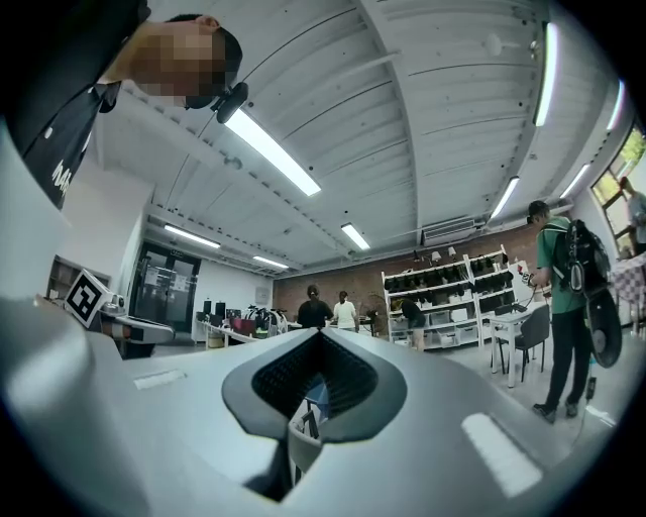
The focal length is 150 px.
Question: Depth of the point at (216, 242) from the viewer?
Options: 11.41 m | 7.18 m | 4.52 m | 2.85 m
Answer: 2.85 m

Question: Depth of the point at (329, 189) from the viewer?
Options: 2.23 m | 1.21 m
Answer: 2.23 m

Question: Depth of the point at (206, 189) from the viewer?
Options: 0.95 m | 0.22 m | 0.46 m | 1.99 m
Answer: 1.99 m

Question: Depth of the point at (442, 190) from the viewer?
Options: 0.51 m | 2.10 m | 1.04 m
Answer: 2.10 m

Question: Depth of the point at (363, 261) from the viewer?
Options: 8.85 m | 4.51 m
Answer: 4.51 m

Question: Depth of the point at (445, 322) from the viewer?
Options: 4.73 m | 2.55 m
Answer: 2.55 m

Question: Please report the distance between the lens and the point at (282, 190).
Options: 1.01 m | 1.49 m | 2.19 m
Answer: 2.19 m

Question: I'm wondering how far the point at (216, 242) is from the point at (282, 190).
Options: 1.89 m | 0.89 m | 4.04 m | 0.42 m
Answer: 1.89 m

